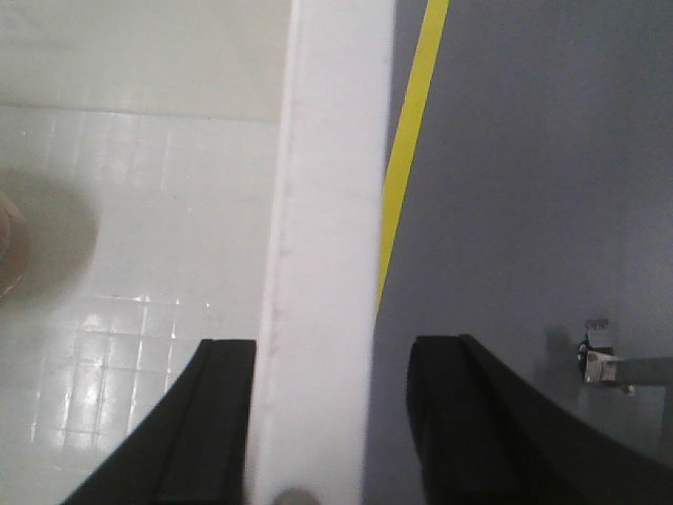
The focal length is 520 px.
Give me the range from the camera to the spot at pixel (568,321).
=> 112.7 centimeters, roughly.
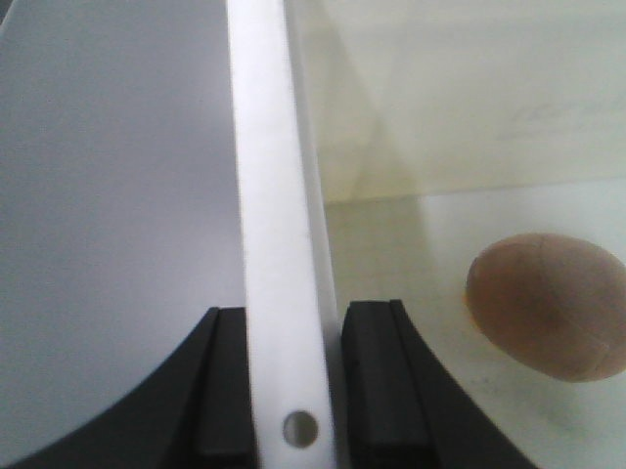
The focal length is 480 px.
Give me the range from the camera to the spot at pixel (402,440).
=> 7.0 centimeters, roughly.
